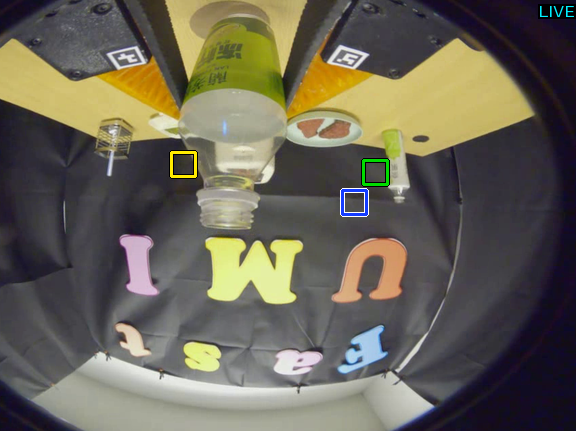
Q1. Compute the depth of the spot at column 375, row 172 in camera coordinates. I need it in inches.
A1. 28.4

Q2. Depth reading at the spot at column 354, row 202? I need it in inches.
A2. 28.7

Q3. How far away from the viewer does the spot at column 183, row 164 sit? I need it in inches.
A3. 25.9

